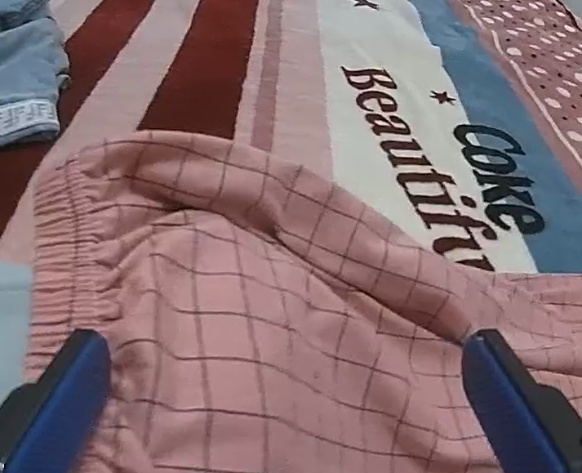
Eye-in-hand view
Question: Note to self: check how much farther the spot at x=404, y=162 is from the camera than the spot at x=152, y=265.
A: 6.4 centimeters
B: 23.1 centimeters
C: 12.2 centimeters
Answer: B

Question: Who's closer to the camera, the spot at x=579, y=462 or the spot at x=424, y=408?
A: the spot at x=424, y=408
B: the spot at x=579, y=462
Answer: B

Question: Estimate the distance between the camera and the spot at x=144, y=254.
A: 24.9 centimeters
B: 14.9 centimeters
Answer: B

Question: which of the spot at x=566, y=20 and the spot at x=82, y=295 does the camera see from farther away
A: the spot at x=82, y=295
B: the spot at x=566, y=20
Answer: B

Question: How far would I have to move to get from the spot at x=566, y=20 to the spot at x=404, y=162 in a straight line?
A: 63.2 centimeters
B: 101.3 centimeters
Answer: A

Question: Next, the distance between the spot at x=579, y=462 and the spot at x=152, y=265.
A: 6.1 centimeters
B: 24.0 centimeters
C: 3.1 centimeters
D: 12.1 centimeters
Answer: D

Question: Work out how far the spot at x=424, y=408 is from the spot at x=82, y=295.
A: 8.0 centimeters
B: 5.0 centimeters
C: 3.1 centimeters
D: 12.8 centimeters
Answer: D

